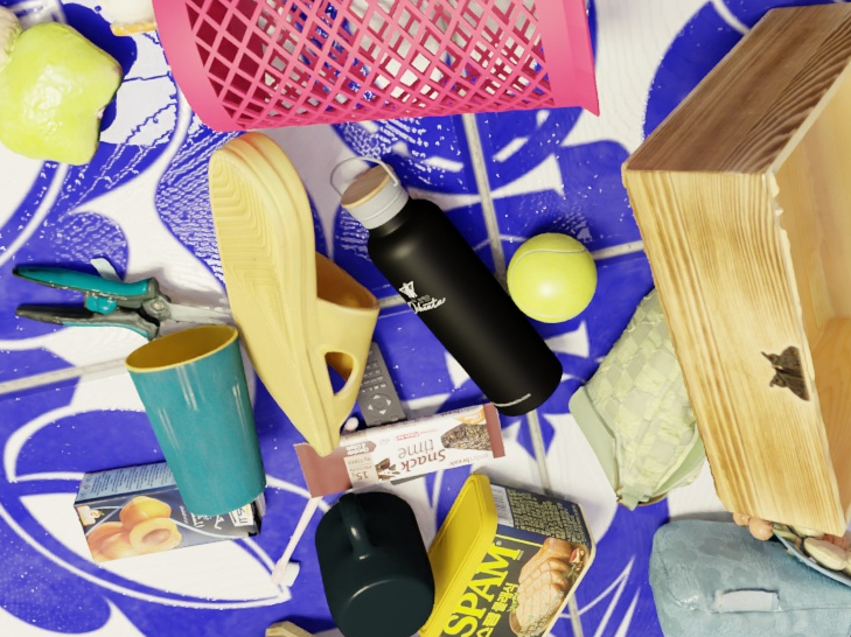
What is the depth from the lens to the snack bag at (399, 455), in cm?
84.2
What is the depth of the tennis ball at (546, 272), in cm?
78.0
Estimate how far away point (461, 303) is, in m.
0.740
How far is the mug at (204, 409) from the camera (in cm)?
76.4
